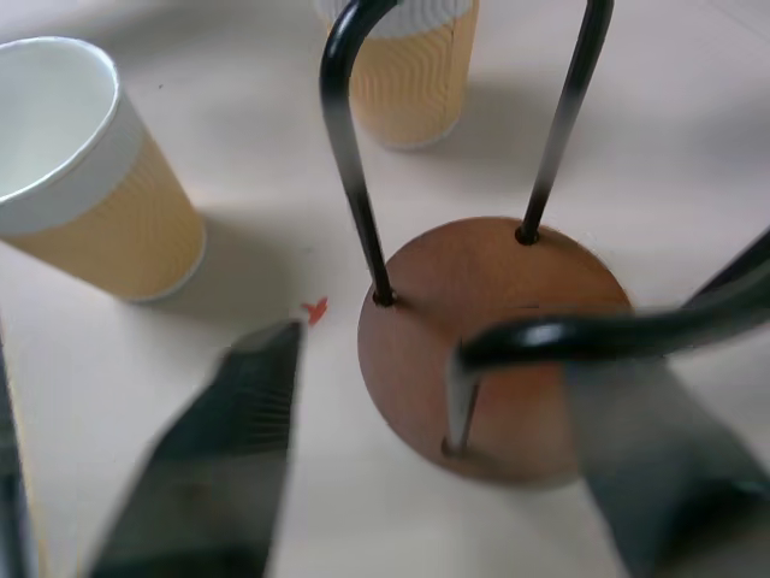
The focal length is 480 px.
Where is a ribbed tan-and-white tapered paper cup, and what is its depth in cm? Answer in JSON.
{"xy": [94, 204], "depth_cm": 15.5}
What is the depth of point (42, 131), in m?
0.173
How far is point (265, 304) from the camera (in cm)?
20.7
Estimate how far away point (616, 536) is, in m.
0.075
